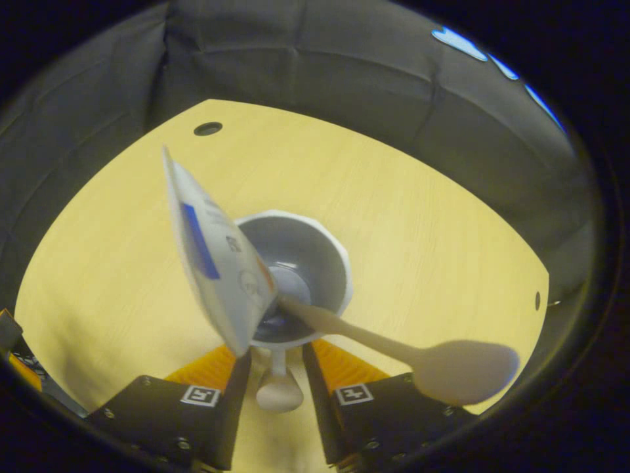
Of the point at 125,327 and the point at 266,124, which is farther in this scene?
the point at 266,124

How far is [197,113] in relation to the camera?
13.61 inches

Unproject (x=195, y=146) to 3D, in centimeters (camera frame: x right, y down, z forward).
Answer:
(-19.3, -17.7, 28.4)

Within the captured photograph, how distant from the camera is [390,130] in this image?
1.271ft

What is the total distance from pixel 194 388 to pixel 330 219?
228 mm

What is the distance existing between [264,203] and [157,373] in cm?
25.8

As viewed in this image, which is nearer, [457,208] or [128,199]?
[128,199]

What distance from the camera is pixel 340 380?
80 millimetres

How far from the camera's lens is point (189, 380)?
6.4 cm

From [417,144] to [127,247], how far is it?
1.812 ft

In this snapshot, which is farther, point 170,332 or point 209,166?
point 209,166

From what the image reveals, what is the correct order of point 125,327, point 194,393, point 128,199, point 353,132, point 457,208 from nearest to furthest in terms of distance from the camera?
1. point 194,393
2. point 125,327
3. point 128,199
4. point 457,208
5. point 353,132

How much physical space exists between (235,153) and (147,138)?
0.736ft

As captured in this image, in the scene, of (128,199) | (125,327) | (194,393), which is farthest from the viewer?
(128,199)

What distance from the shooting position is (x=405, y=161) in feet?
1.13

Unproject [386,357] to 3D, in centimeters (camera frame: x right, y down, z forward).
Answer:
(8.2, 14.2, 18.2)

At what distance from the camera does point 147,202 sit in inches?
8.61

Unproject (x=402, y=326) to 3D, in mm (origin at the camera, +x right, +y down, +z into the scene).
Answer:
(101, 110, 200)

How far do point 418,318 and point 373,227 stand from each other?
136mm

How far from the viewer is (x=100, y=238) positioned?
17.5cm

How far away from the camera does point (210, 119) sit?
13.09 inches

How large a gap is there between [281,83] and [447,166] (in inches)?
17.44

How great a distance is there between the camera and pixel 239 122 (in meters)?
0.33
